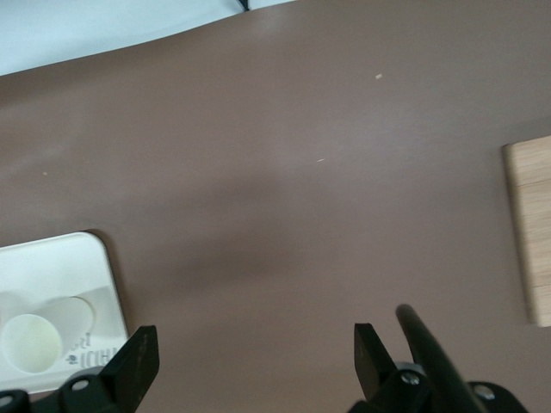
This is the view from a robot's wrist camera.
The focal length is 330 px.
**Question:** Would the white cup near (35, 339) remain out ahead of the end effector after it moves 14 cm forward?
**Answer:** yep

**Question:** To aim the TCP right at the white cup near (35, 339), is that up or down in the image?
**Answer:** down

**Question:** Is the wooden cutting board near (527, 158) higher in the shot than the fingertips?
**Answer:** yep

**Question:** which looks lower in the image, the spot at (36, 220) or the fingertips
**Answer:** the fingertips

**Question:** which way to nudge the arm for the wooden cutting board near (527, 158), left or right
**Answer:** right

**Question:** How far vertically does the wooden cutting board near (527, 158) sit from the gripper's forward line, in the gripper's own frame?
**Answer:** up by 9.1 cm

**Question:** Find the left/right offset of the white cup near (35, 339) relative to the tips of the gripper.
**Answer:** left by 29.1 cm

